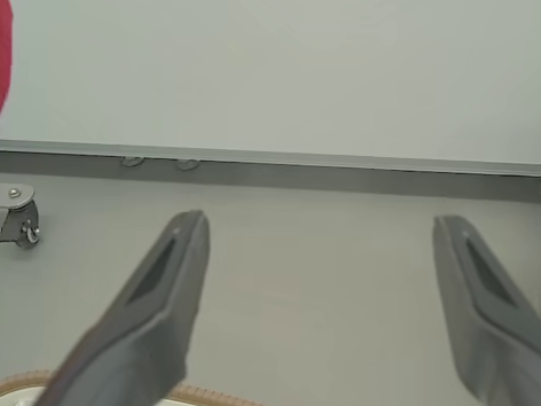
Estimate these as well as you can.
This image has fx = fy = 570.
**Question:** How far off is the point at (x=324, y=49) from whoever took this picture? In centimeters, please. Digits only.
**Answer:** 66.5

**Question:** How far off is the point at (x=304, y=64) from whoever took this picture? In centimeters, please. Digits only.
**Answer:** 68.2

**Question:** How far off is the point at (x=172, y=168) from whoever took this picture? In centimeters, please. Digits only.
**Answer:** 90.4

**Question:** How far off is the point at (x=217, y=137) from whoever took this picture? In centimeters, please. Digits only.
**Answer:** 77.8

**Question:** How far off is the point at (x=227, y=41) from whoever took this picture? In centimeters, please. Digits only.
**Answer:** 68.3

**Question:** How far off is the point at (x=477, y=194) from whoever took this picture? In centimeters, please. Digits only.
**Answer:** 79.3

